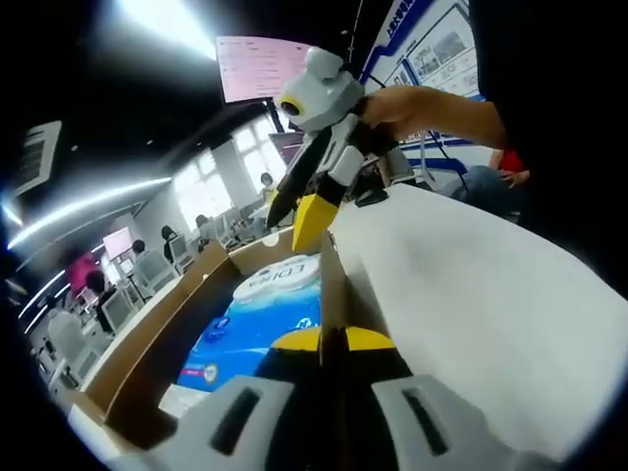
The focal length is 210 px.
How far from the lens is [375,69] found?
8.204 ft

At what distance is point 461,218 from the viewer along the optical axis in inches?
11.49

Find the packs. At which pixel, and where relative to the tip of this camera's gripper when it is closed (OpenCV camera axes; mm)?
(260, 314), offset (-56, 16, 42)

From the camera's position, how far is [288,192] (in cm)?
22.0

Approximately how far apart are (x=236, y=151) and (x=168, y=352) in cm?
437.3

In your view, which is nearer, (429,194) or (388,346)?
(388,346)

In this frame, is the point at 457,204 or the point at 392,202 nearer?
the point at 457,204

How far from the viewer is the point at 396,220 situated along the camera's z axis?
1.305 ft

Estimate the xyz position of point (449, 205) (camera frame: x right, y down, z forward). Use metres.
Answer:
(0.243, -0.066, 0.356)

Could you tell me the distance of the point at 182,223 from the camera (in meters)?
3.822

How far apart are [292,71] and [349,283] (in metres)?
0.962

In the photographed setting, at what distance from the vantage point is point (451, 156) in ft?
6.383

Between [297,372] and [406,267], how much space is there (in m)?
0.213

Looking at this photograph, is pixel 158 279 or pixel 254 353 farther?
pixel 158 279

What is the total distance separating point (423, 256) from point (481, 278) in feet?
0.301

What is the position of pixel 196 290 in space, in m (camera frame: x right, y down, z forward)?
(-0.144, 0.057, 0.189)

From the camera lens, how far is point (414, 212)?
39.6 centimetres

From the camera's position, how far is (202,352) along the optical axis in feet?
0.419
